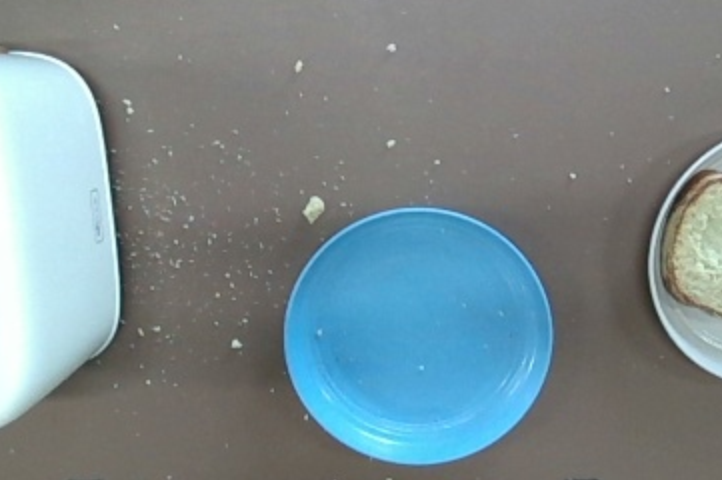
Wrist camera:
For my lab report, what is the width of the blue plate?

7.8 inches

